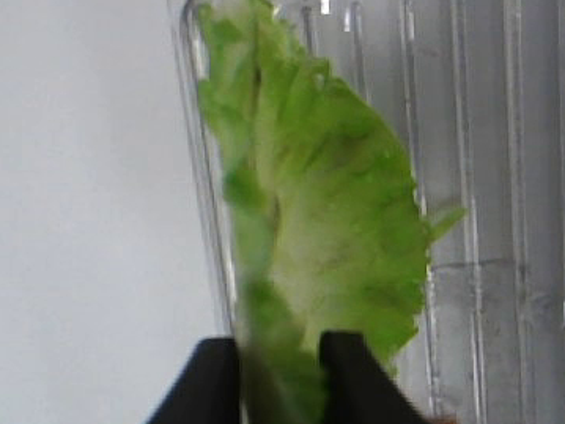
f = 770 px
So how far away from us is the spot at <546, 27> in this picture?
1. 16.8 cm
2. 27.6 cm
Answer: 1
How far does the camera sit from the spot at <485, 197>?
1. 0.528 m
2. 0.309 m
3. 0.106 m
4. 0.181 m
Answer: 4
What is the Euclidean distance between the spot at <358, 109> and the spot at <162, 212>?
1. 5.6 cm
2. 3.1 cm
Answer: 1
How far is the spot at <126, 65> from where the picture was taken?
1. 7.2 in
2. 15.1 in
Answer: 1
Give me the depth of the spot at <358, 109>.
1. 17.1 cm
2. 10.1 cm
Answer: 1
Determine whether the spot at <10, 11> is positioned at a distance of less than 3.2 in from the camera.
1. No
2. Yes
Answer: 1
